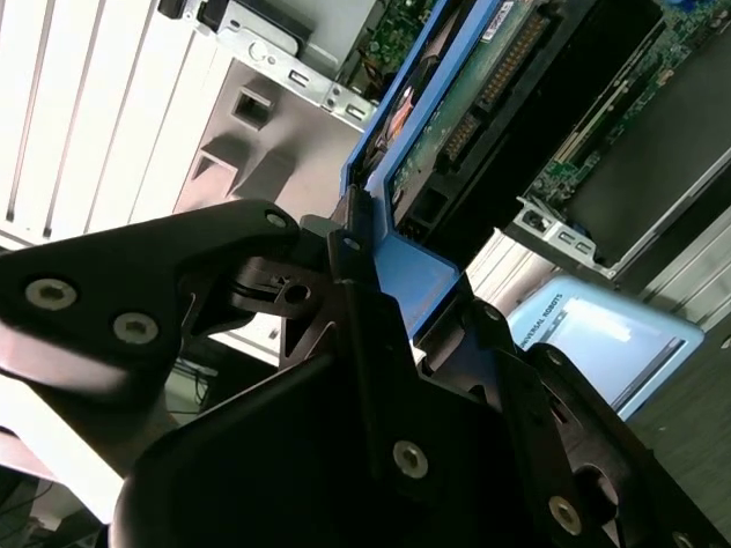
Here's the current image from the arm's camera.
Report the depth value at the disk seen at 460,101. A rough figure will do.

13 centimetres

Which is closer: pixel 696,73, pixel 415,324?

Pixel 415,324

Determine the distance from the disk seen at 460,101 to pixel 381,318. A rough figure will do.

7 centimetres

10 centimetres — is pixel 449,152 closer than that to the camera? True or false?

False

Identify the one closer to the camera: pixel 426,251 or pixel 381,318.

Pixel 381,318

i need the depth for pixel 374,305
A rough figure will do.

9 centimetres

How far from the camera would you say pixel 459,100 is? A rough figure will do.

13 centimetres

